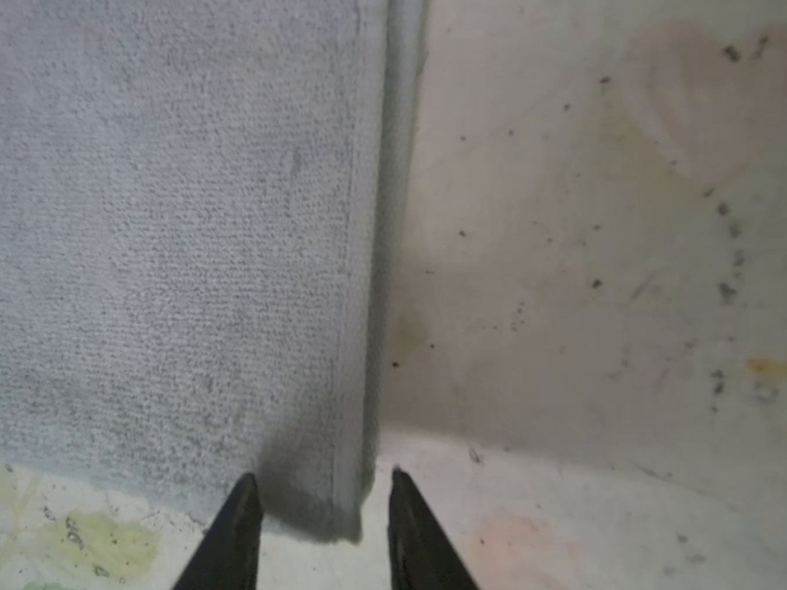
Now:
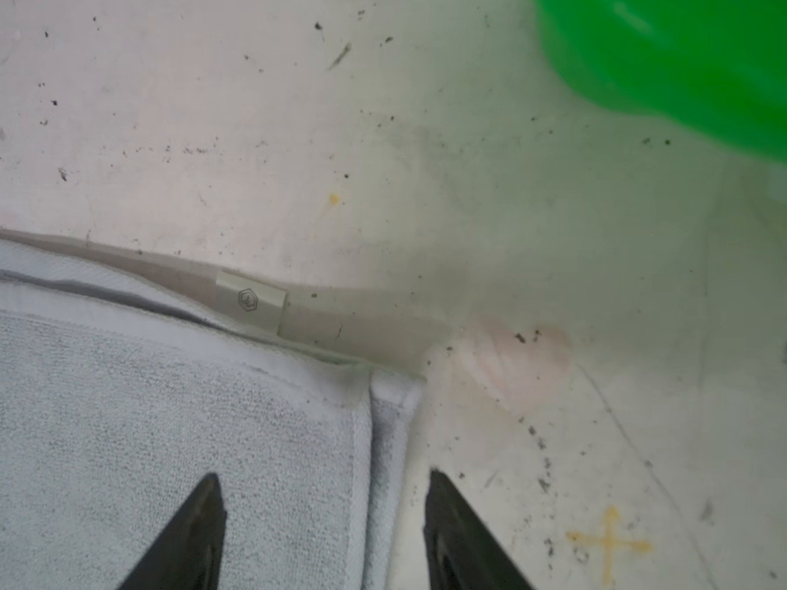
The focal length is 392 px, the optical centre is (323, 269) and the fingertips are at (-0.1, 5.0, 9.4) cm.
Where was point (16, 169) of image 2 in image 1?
out of view
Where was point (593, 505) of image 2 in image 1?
out of view
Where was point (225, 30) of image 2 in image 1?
out of view
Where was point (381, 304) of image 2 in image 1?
[497, 9]
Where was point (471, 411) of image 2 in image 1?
[627, 183]
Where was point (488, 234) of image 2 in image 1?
out of view
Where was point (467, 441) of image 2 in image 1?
[613, 231]
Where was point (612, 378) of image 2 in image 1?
out of view
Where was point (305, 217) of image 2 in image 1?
out of view
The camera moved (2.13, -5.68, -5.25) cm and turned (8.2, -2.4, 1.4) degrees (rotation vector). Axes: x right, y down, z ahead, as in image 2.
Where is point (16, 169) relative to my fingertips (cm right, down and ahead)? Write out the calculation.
In image 1: out of view, so can't triangulate
Depth ≈ 18.4 cm
Right of the camera ≈ -14.4 cm
Down from the camera ≈ -4.5 cm
From the fingertips = (right, down, depth) - fingertips = (-14.4, -4.5, 18.4) - (-0.1, 5.0, 9.4) = (-14.3, -9.5, 9.0) cm
Between the fingers? no
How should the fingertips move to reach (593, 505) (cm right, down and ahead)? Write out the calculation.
In image 1: out of view, so can't triangulate
Depth ≈ 13.7 cm
Right of the camera ≈ 9.5 cm
Down from the camera ≈ 7.7 cm
From the fingertips = (right, down, depth) - fingertips = (9.5, 7.7, 13.7) - (-0.1, 5.0, 9.4) = (9.6, 2.7, 4.3) cm
Between the fingers? no
